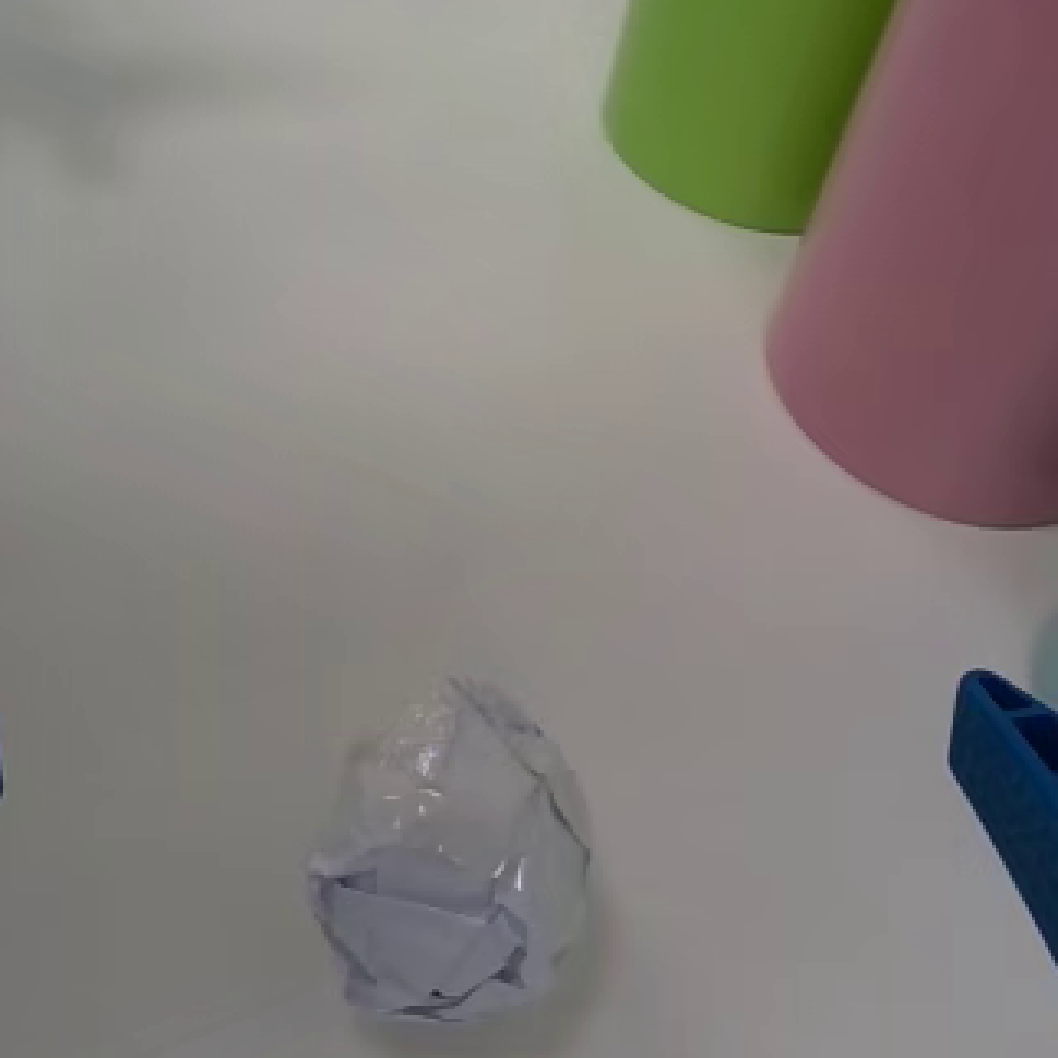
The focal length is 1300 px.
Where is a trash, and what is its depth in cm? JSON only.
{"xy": [460, 853], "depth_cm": 29.9}
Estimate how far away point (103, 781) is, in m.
0.36
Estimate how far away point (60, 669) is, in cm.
38.5
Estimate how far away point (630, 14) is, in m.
0.60
